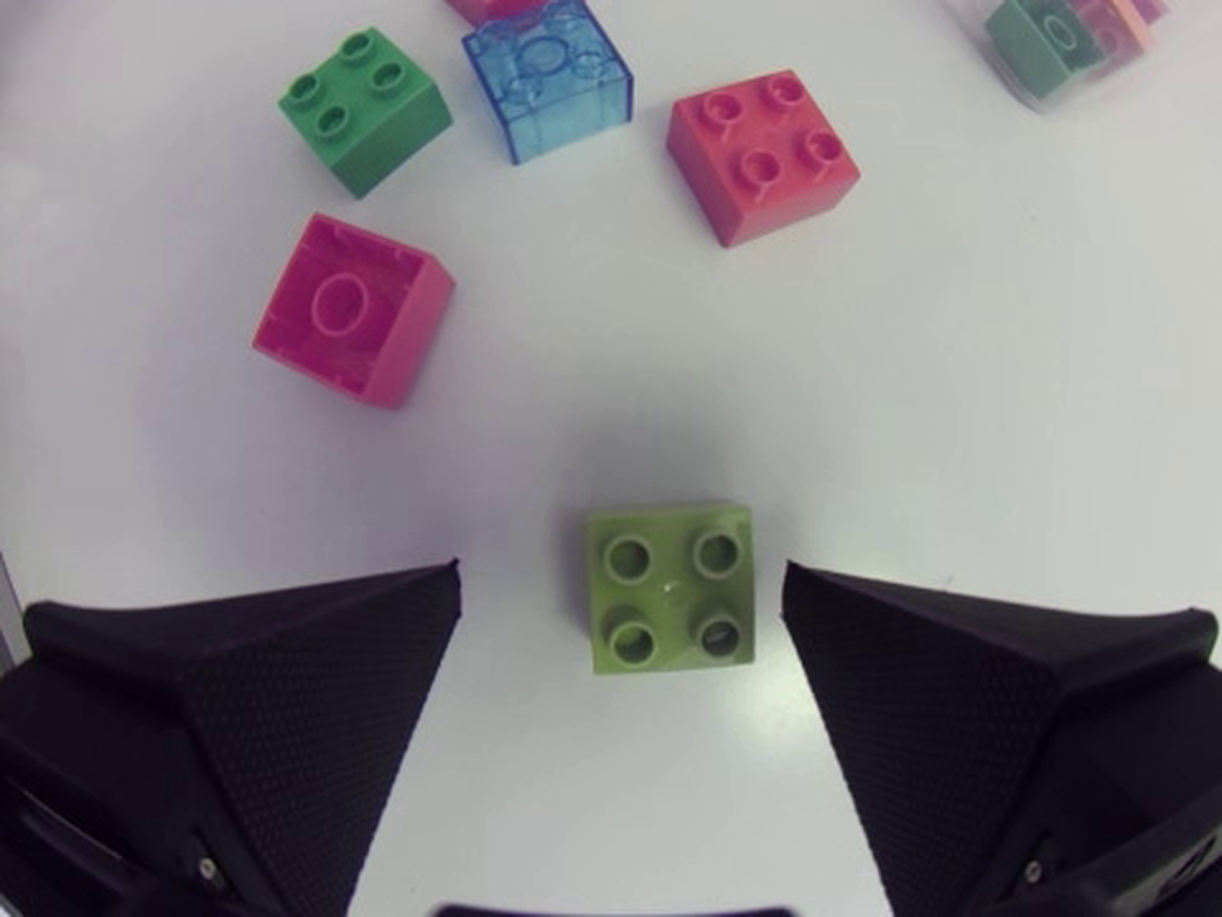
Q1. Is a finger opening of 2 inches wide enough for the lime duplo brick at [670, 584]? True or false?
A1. true

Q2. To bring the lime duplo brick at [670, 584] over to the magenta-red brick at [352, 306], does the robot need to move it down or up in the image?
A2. up

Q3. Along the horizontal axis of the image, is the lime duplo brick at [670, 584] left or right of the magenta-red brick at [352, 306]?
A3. right

